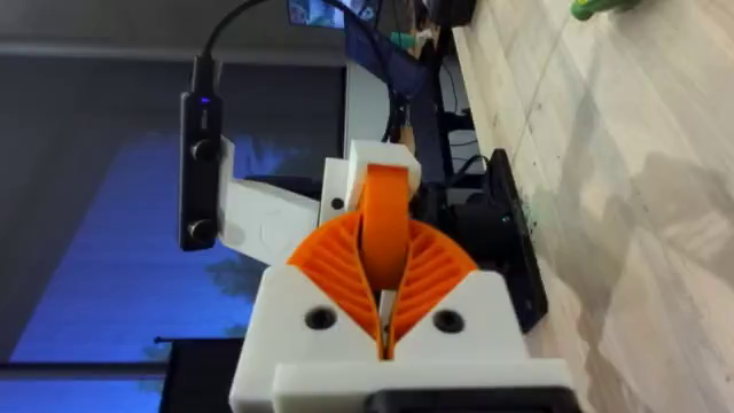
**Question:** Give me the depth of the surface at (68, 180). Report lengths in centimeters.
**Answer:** The surface at (68, 180) sits about 266.1 centimeters away.

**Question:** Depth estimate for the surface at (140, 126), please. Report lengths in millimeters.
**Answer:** Estimated at 2862 millimeters.

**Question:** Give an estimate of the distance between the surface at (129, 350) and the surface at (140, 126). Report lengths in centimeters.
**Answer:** roughly 147.2 centimeters

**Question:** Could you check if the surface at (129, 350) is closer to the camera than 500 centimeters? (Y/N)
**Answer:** Y

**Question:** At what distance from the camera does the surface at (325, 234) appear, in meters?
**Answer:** The depth is 0.144 meters.

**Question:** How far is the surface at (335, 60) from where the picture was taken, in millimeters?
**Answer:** The camera is 3350 millimeters from the surface at (335, 60).

